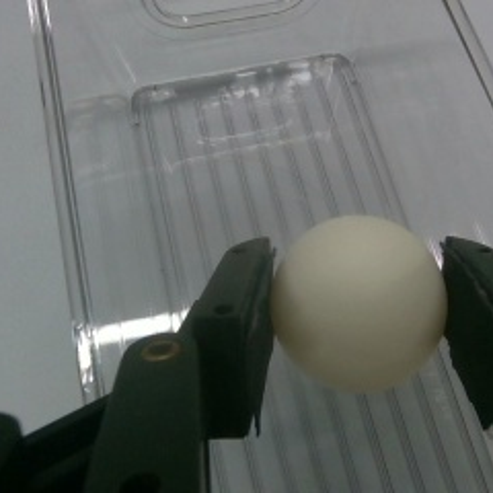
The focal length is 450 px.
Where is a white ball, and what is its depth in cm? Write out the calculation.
Pixel: (358, 286)
Endpoints: (298, 242), (420, 364)
Size in pixels = √((420 - 298)² + (364 - 242)²) = 173 px
Physical size ≈ 3.5 cm
Depth = focal length × physical size / size in pixels = 450 × 3.5 / 173 = 9.1 cm
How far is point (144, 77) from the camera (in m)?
0.180
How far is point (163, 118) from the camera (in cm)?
17.6
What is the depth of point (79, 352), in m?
0.152
